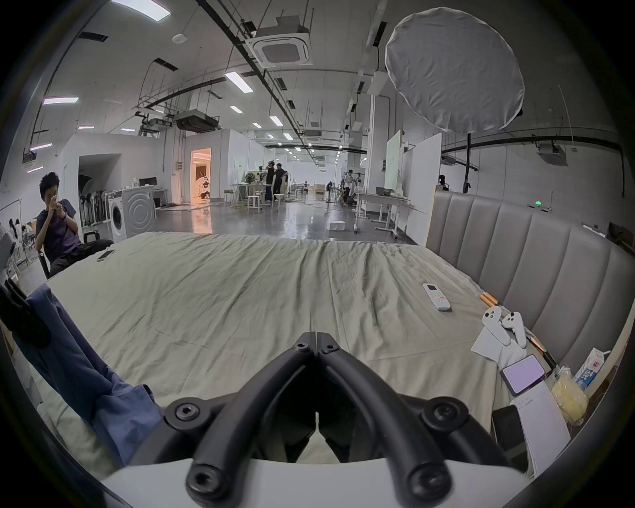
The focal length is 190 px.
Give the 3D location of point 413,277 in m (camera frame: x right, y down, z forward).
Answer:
(0.353, 0.086, 0.635)

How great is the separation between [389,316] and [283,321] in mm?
256

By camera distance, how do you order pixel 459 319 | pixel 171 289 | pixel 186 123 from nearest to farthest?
pixel 459 319, pixel 171 289, pixel 186 123

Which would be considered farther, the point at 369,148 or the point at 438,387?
the point at 369,148

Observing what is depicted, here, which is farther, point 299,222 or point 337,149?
point 337,149

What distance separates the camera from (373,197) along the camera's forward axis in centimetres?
318.8

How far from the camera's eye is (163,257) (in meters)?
0.63

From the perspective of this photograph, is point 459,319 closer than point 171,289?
Yes

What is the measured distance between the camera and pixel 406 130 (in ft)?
16.85

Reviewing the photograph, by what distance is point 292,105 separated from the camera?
5.98 meters

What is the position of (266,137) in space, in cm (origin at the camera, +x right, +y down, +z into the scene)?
(-214.4, -486.3, 663.4)

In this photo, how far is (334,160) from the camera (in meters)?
6.52

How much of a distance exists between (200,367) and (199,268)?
43.3cm

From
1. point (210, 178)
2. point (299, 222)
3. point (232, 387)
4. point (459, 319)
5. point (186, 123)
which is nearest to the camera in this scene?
point (232, 387)

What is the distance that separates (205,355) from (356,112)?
770.8 centimetres

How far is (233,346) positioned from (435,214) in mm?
1088

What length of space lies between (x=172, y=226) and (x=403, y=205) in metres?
4.76

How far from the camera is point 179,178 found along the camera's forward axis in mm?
5640

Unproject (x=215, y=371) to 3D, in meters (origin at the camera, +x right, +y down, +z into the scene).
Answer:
(-0.172, 0.197, 0.247)

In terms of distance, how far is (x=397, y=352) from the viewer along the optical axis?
1.049ft

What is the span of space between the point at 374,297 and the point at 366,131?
734.3 cm

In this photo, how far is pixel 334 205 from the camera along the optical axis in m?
6.36

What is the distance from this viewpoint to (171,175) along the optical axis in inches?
205.13
